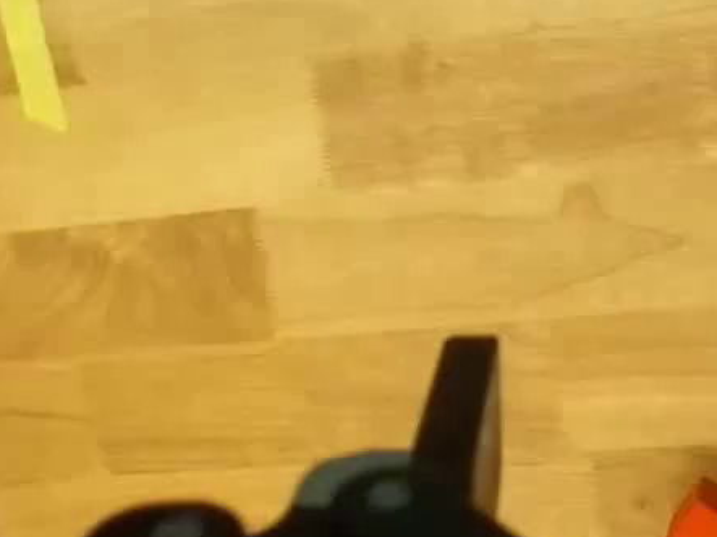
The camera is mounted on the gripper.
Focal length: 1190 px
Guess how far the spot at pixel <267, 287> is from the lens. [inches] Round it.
27
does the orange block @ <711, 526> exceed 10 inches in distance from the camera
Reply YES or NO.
YES.
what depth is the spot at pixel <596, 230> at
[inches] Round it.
24
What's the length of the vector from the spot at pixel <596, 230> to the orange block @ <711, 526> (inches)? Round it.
6
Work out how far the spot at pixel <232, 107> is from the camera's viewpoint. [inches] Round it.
26
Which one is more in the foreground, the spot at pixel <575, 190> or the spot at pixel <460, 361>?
spot at pixel <460, 361>
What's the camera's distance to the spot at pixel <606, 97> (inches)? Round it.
23
